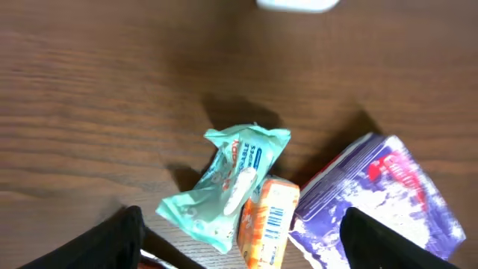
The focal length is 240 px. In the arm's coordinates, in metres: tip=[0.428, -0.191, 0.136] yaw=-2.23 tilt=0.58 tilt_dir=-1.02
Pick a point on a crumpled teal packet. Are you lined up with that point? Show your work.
Crumpled teal packet: at (223, 186)
Where the gripper would land: (209, 186)
Gap right in the picture ≈ 0.010 m
Gap up in the picture ≈ 0.002 m
Picture right, in the arm's axes = (cos(yaw), sin(yaw)) = (cos(-2.23), sin(-2.23)) = (-0.612, -0.790)
Picture up, in the arm's axes = (-sin(yaw), cos(yaw)) = (0.790, -0.612)
Move = gap right · picture right + gap up · picture up = 0.010 · (-0.612, -0.790) + 0.002 · (0.790, -0.612) = (-0.005, -0.009) m
New position = tip + move = (0.428, -0.191) + (-0.005, -0.009) = (0.423, -0.200) m
Length of the move = √((-0.005)² + (-0.009)²) = 0.010 m
Lined up (within 0.02 m)? 0.010 < 0.02, so yes
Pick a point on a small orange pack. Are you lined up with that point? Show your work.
Small orange pack: at (267, 220)
Where the gripper would land: (209, 186)
Gap right in the picture ≈ 0.041 m
Gap up in the picture ≈ -0.023 m
Picture right, in the arm's axes = (cos(yaw), sin(yaw)) = (cos(-2.23), sin(-2.23)) = (-0.612, -0.790)
Picture up, in the arm's axes = (-sin(yaw), cos(yaw)) = (0.790, -0.612)
Move = gap right · picture right + gap up · picture up = 0.041 · (-0.612, -0.790) + (-0.023) · (0.790, -0.612) = (-0.043, -0.018) m
New position = tip + move = (0.428, -0.191) + (-0.043, -0.018) = (0.385, -0.209) m
Length of the move = √((-0.043)² + (-0.018)²) = 0.047 m
Lined up (within 0.02 m)? 0.047 ≥ 0.02, so no
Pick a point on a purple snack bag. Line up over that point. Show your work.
Purple snack bag: at (381, 198)
Where the gripper would land: (209, 186)
Gap right in the picture ≈ 0.132 m
Gap up in the picture ≈ -0.008 m
Picture right, in the arm's axes = (cos(yaw), sin(yaw)) = (cos(-2.23), sin(-2.23)) = (-0.612, -0.790)
Picture up, in the arm's axes = (-sin(yaw), cos(yaw)) = (0.790, -0.612)
Move = gap right · picture right + gap up · picture up = 0.132 · (-0.612, -0.790) + (-0.008) · (0.790, -0.612) = (-0.087, -0.099) m
New position = tip + move = (0.428, -0.191) + (-0.087, -0.099) = (0.341, -0.290) m
Length of the move = √((-0.087)² + (-0.099)²) = 0.132 m
Lined up already (within 0.02 m)? 0.132 ≥ 0.02, so no
